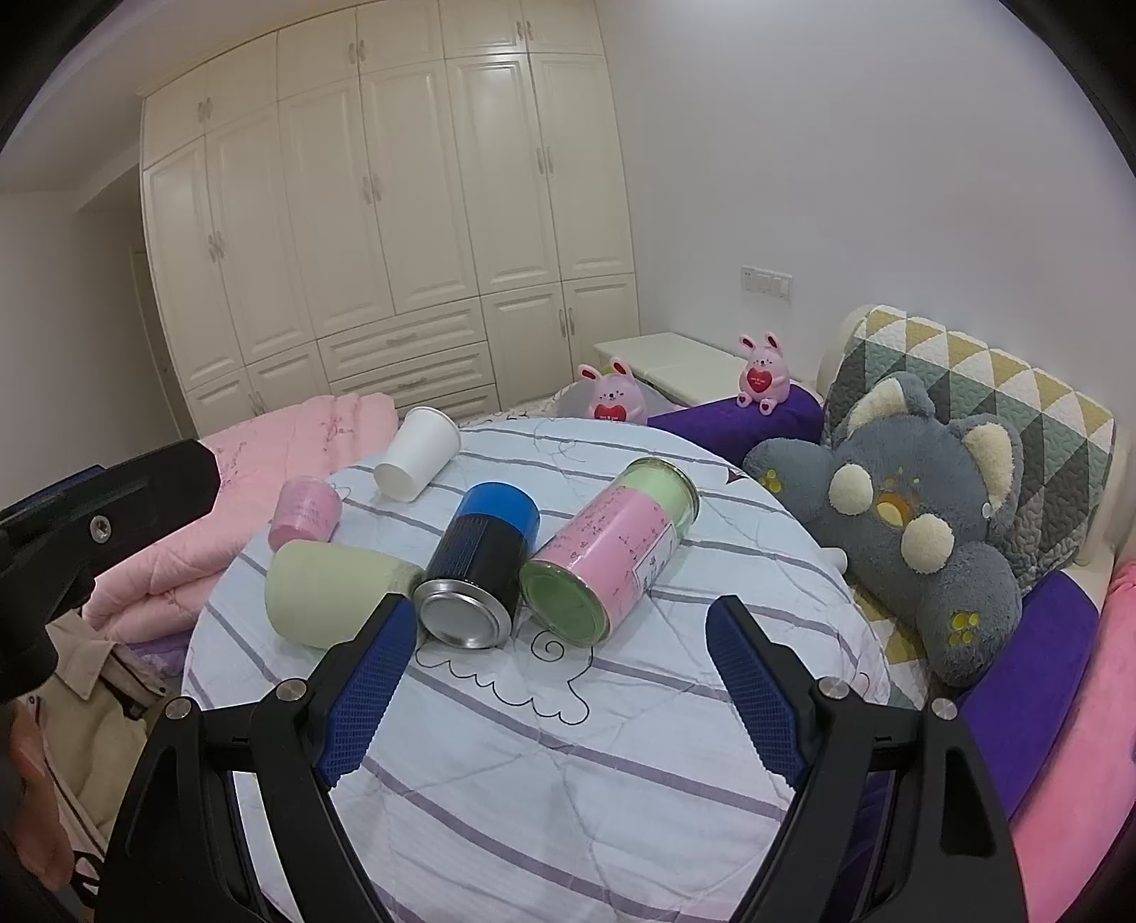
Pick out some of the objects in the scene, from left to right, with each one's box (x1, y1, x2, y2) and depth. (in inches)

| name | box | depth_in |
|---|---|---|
| light green cup | [265, 540, 423, 650] | 9.5 |
| pink cup | [268, 476, 343, 552] | 14.0 |
| white paper cup | [374, 407, 461, 503] | 17.1 |
| black blue can | [414, 483, 540, 649] | 9.5 |
| pink cylindrical can | [520, 458, 699, 646] | 9.1 |
| pink rabbit figurine | [578, 358, 647, 423] | 29.1 |
| pink rabbit figurine | [738, 333, 790, 416] | 32.0 |

